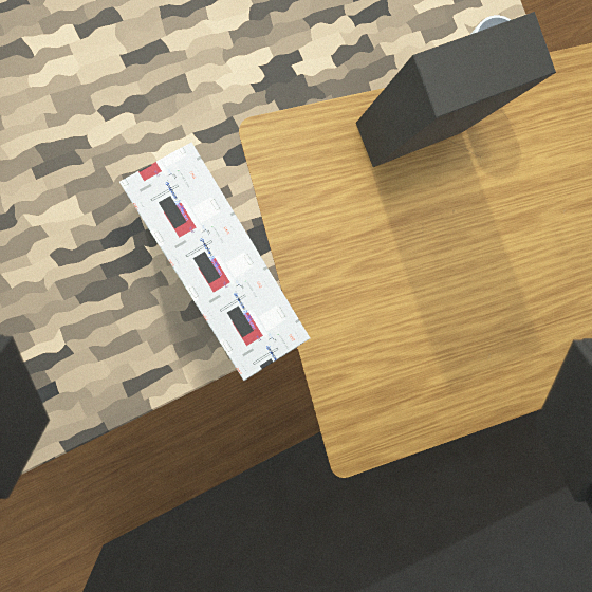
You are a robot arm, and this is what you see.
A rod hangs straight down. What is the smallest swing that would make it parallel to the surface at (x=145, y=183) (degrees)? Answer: 90 degrees
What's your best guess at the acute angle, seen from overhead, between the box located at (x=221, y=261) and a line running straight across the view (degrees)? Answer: 59 degrees
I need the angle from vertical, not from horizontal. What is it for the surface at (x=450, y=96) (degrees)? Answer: 90 degrees
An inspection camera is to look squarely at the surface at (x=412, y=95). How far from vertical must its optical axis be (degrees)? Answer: 90 degrees
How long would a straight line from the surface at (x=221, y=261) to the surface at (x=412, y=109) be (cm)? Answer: 19.8 cm
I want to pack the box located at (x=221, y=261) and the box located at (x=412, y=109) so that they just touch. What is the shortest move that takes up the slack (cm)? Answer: 16.2 cm
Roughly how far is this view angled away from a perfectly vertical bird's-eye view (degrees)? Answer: 10 degrees
